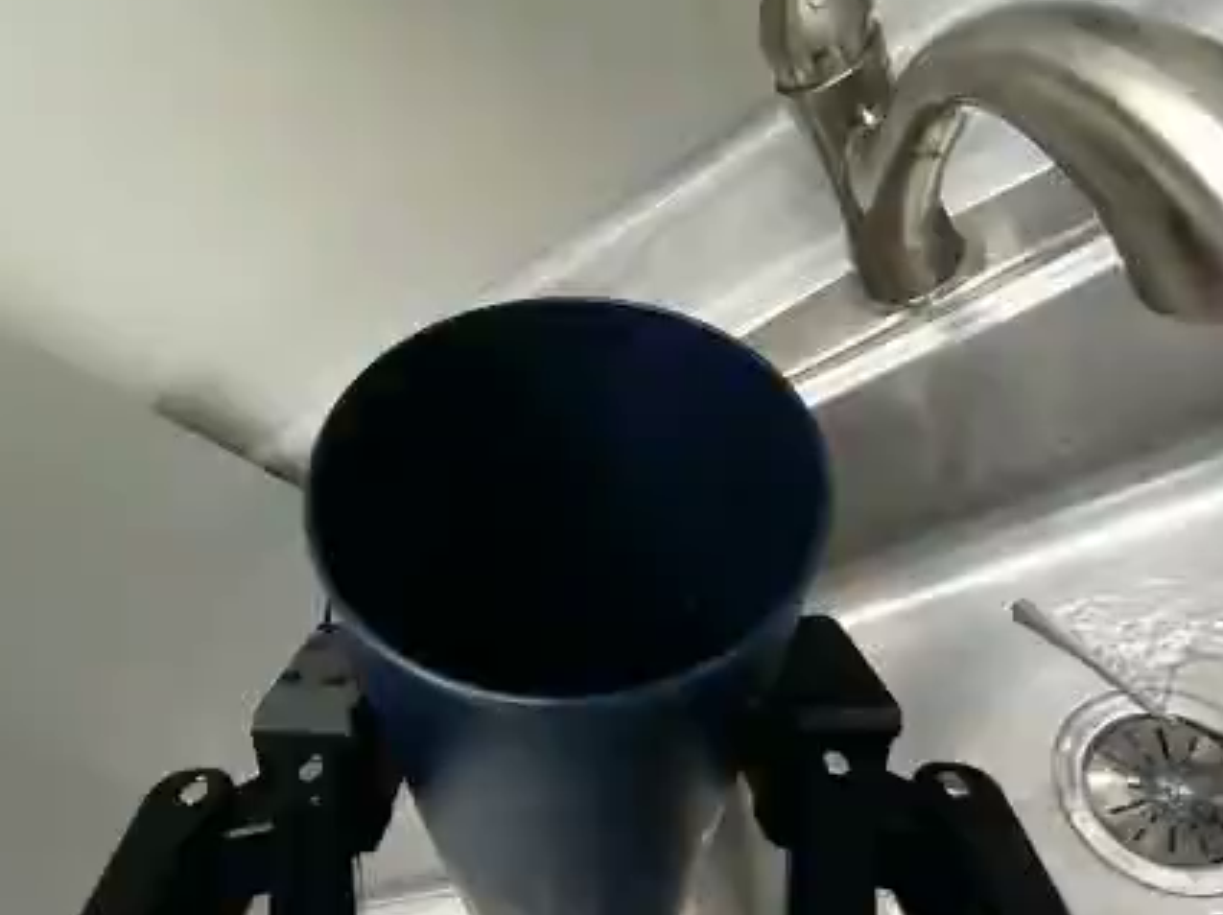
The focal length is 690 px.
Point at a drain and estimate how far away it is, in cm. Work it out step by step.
Position in the image: (1184, 804)
Edge pixels: (1175, 697), (1175, 890)
Size in the image = 890 − 697 = 193 px
True size ≈ 10.7 cm
Depth = focal length × true size ÷ size in the image = 690 × 10.7 ÷ 193 = 38.3 cm
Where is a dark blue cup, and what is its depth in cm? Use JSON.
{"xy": [571, 493], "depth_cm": 16.1}
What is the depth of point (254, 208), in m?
0.456
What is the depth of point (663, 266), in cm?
48.3
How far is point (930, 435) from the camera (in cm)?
43.3
